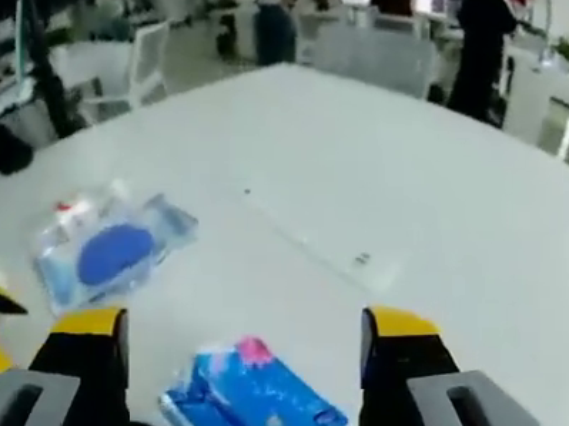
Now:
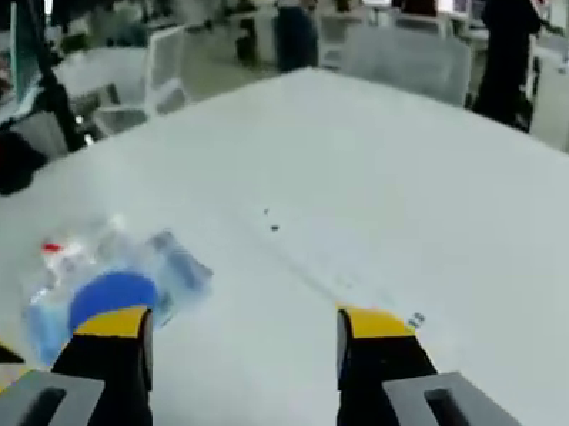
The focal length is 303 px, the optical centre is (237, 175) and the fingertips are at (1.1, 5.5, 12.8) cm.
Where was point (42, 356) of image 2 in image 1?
[54, 298]
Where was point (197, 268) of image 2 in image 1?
[185, 218]
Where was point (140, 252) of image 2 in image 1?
[138, 210]
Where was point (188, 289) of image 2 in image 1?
[178, 235]
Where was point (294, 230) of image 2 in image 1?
[270, 197]
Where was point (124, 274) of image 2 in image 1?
[125, 227]
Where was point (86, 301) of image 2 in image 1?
[92, 251]
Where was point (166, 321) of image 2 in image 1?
[160, 260]
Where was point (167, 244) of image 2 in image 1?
[161, 203]
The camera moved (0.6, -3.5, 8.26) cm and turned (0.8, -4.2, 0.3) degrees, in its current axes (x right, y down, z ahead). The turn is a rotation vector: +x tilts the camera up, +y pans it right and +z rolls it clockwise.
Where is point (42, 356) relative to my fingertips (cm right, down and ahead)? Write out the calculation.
Match in image 1: (54, 298)
Lens distortion: too large to triangulate
Depth by eye ≈ 21.3 cm
Right of the camera ≈ -19.4 cm
Down from the camera ≈ 18.1 cm
From the fingertips = (right, down, depth) − fingertips = (-19.4, 18.1, 21.3) − (1.1, 5.5, 12.8) = (-20.5, 12.6, 8.5) cm
Between the fingers? no
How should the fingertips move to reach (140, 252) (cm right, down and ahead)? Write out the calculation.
Match in image 1: (138, 210)
Lens distortion: too large to triangulate
Depth by eye ≈ 33.3 cm
Right of the camera ≈ -11.3 cm
Down from the camera ≈ 9.0 cm
From the fingertips = (right, down, depth) − fingertips = (-11.3, 9.0, 33.3) − (1.1, 5.5, 12.8) = (-12.4, 3.5, 20.5) cm
Between the fingers? no
